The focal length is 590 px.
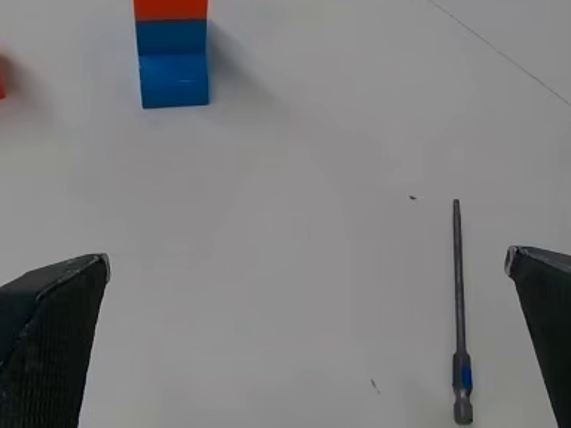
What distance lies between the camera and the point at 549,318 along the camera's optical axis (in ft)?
0.30

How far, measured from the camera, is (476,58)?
0.32 metres

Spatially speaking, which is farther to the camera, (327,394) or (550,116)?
(550,116)

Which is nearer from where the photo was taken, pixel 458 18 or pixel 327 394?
pixel 327 394

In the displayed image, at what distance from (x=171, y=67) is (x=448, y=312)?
16.1cm

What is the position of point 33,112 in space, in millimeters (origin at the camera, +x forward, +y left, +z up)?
(258, 114, 46)

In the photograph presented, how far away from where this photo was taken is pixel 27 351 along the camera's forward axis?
0.07 m

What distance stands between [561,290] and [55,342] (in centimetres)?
7.2

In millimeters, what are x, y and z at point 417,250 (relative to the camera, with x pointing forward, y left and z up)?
(248, -55, -15)

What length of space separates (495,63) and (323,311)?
0.590 ft

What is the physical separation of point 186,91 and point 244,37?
0.173 ft

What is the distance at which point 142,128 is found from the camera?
262 mm

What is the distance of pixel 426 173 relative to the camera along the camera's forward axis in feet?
0.89

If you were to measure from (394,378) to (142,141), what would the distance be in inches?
5.70

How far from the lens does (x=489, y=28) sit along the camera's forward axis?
334 mm

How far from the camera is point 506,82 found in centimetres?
31.3

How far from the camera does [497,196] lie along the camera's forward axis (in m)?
0.27

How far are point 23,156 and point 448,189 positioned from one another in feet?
0.62

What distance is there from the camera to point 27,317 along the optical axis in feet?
0.23

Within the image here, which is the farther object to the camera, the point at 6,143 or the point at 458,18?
the point at 458,18

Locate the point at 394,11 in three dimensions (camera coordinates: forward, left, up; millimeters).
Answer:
(330, -61, 113)
